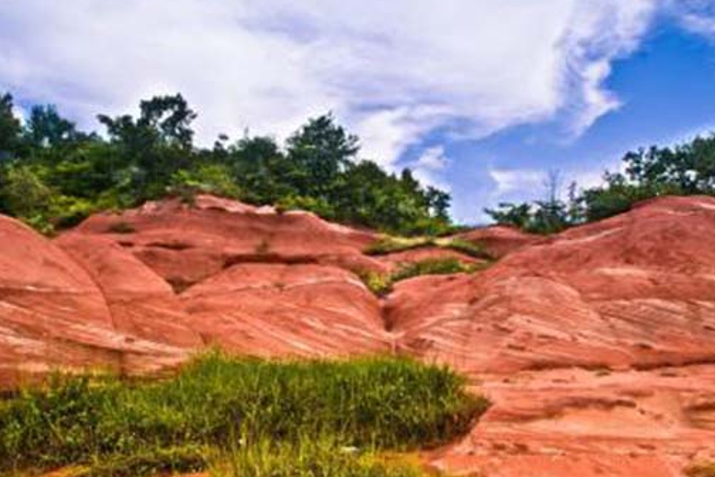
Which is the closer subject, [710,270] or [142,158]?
[710,270]

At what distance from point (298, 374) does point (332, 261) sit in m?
8.51

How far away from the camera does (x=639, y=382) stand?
8.27m

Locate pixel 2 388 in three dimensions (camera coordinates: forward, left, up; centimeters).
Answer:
(825, 424, -179)

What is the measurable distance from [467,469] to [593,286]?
262 inches

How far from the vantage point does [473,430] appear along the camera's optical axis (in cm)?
697

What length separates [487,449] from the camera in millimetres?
6430

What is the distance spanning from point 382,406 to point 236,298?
5649 mm

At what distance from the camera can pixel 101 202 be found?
67.0ft

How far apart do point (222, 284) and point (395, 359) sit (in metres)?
6.33

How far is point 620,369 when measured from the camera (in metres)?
9.46

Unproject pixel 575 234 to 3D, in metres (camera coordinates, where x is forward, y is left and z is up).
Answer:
(15.04, -4.75, 0.08)

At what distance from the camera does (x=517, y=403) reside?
7.49m

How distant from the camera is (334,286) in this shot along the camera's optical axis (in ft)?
43.6

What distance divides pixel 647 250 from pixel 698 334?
106 inches

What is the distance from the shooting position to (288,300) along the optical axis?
12476 mm

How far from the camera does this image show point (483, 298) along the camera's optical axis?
39.3 feet

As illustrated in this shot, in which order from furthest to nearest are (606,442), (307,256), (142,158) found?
1. (142,158)
2. (307,256)
3. (606,442)

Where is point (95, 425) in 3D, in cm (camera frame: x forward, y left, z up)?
(706, 267, -190)

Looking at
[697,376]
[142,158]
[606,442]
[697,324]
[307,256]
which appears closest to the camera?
[606,442]

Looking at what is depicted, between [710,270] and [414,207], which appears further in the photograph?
[414,207]

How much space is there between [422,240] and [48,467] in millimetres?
14152
